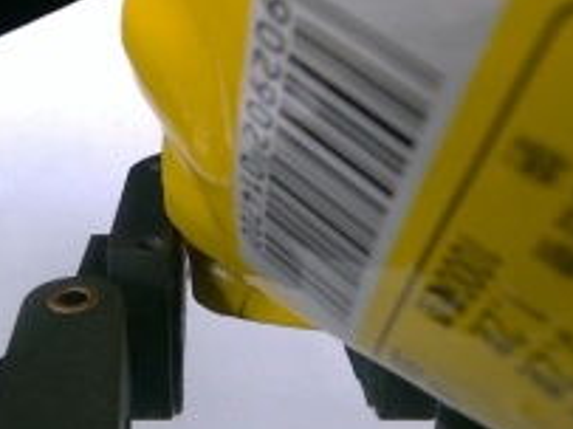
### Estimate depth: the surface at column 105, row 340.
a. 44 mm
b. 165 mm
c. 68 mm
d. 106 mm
c

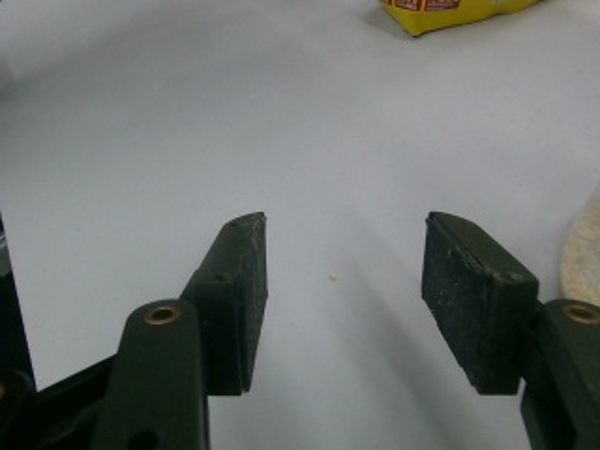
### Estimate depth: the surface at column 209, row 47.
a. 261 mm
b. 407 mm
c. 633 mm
a

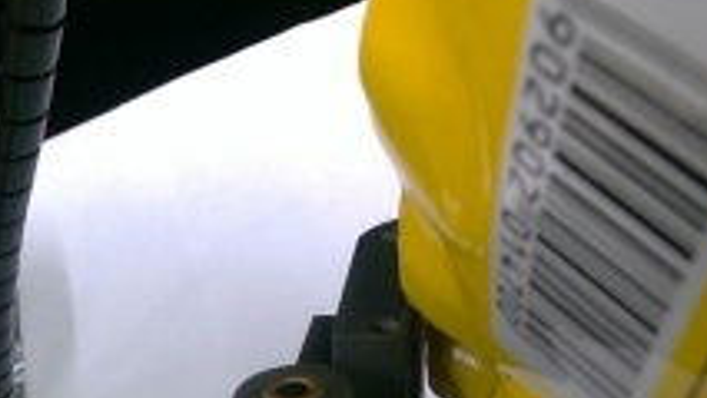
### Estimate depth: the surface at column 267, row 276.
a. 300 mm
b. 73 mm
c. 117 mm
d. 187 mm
a

